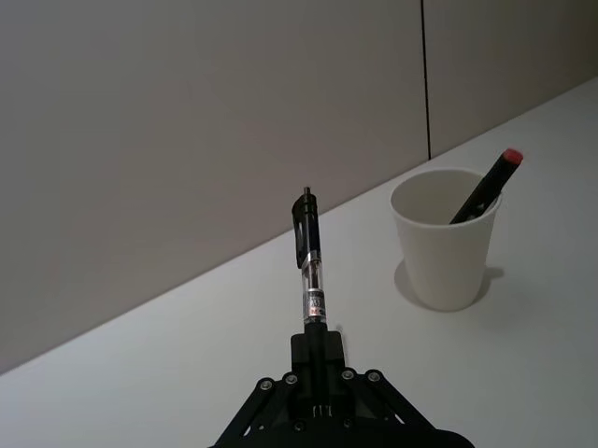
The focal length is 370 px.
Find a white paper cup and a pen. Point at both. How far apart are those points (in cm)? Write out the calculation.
White paper cup: pixel (445, 256), depth ≈ 29.9 cm
Pen: pixel (487, 191), depth ≈ 27.0 cm
Difference in the image plane ≈ 5.4 cm
Depth difference = 29.9 − 27.0 = 2.9 cm
Straight-line distance = √(difference in the image plane² + depth difference²) = √(5.4² + 2.9²) = 6.1 cm
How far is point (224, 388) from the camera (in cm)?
29.8
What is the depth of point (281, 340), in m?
0.327
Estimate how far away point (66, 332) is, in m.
0.434
